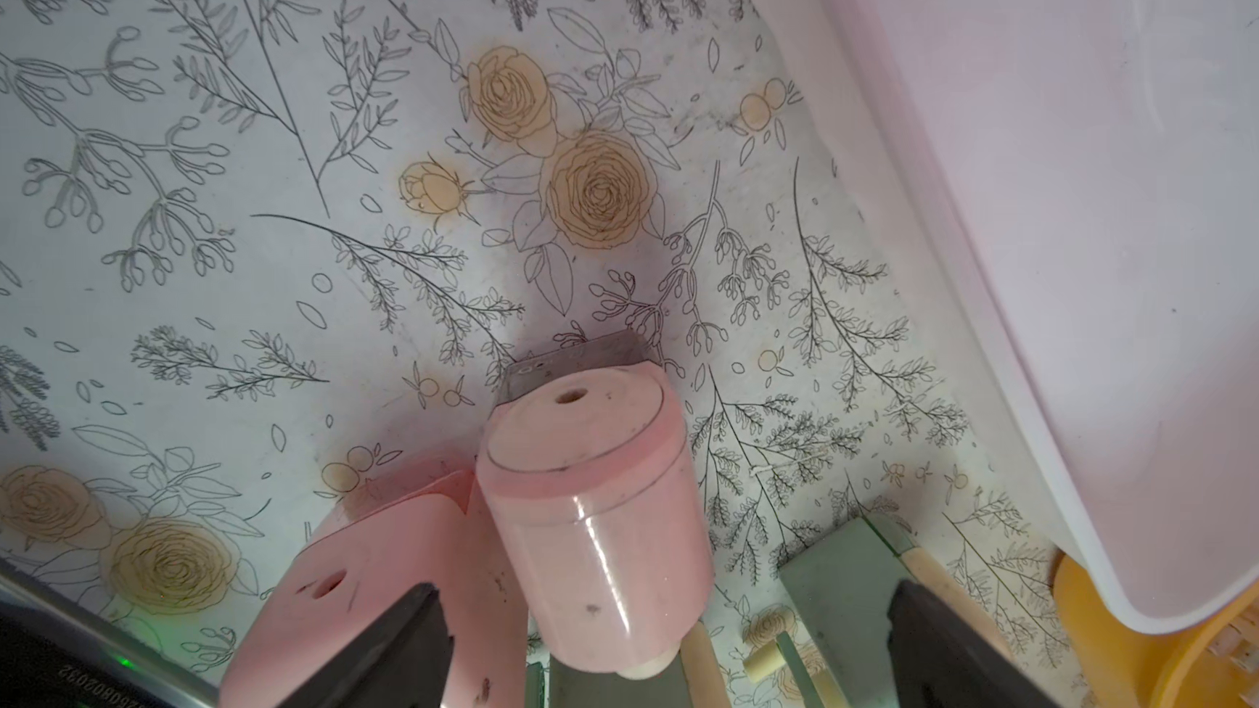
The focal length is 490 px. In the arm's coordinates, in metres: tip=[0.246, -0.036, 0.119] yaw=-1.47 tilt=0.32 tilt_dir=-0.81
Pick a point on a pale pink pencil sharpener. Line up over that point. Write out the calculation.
Pale pink pencil sharpener: at (583, 470)
Spot straight below the gripper: (650, 525)
Gap right in the image: about -0.015 m
Gap up in the image: about 0.016 m
Image right, in the arm's axes = (cos(yaw), sin(yaw)) = (cos(-1.47), sin(-1.47)) = (0.101, -0.995)
Image up, in the arm's axes = (-sin(yaw), cos(yaw)) = (0.995, 0.101)
Move = gap right * image right + gap up * image up = -0.015 * (0.101, -0.995) + 0.016 * (0.995, 0.101) = (0.014, 0.017) m
New position = tip + move = (0.246, -0.036) + (0.014, 0.017) = (0.260, -0.019) m
Distance to move = sqrt(0.014^2 + 0.017^2) = 0.022 m
Lined up to begin with (within 0.02 m)? 0.022 >= 0.02, so no
